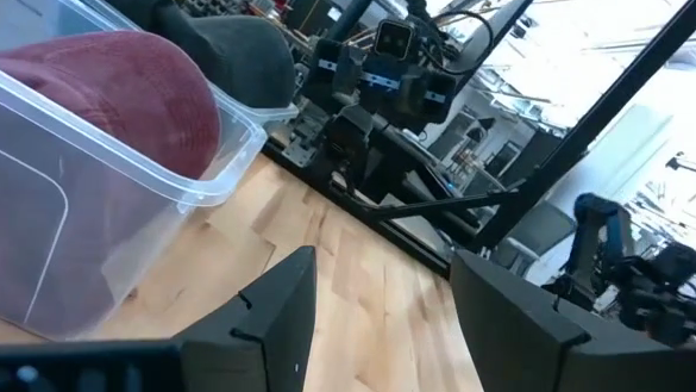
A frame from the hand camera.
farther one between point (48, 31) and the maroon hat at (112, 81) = point (48, 31)
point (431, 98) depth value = 498 mm
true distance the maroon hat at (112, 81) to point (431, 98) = 361 mm
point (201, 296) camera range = 369 mm
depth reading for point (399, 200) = 1088 mm
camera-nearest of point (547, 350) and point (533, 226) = point (547, 350)
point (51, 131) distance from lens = 186 mm
